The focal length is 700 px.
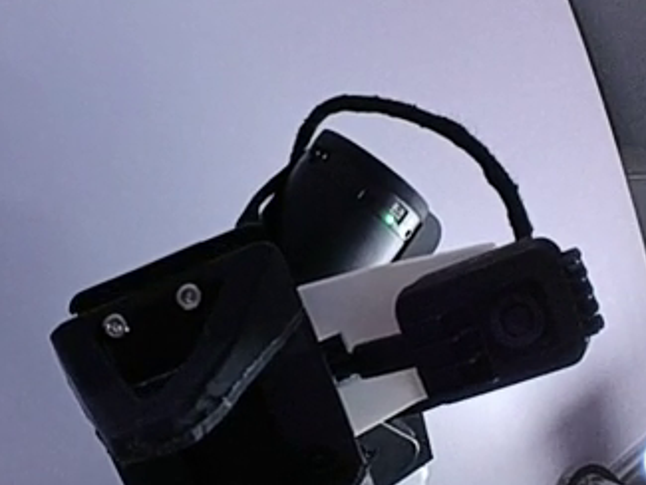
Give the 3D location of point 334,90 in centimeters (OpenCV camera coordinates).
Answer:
(1.3, -14.0, 64.2)

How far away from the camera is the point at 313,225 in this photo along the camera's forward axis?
270 millimetres

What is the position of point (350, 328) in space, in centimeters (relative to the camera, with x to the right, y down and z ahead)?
(0.9, 2.6, 21.2)

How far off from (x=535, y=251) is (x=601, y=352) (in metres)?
0.702

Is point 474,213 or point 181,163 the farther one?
point 474,213

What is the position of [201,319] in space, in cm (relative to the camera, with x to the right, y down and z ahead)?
(-3.4, 2.2, 19.5)

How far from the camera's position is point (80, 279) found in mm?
561

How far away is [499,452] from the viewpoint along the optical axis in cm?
75.4

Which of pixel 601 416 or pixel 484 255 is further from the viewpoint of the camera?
pixel 601 416

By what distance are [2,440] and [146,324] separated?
17.19 inches

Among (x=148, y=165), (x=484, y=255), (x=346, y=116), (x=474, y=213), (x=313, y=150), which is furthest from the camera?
(x=474, y=213)

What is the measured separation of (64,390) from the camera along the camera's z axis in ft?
1.840

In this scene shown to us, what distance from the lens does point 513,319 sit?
183 mm

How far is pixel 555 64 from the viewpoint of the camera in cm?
75.0

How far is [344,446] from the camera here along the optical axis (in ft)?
0.638

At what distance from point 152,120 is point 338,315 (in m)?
0.411

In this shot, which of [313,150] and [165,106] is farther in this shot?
[165,106]

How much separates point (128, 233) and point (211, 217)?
0.074m

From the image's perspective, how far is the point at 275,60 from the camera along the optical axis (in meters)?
0.617

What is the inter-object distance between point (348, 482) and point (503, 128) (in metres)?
0.591

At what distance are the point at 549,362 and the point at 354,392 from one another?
59 millimetres

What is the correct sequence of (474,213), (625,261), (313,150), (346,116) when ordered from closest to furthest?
(313,150) < (346,116) < (474,213) < (625,261)

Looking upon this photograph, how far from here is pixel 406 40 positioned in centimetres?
67.0
